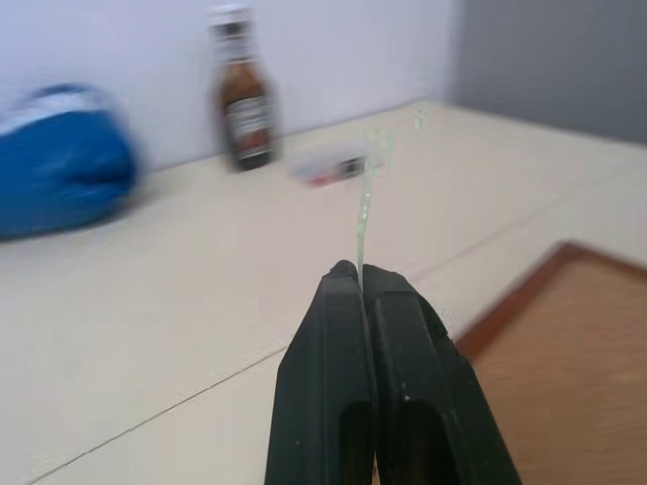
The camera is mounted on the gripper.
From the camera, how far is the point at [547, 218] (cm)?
38.4 cm

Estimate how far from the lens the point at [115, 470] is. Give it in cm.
19.1 cm

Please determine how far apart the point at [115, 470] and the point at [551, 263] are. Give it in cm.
31.7 cm

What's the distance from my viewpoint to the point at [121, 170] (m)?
0.417 m

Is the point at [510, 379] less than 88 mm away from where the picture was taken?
no

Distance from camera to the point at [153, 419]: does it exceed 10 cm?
yes

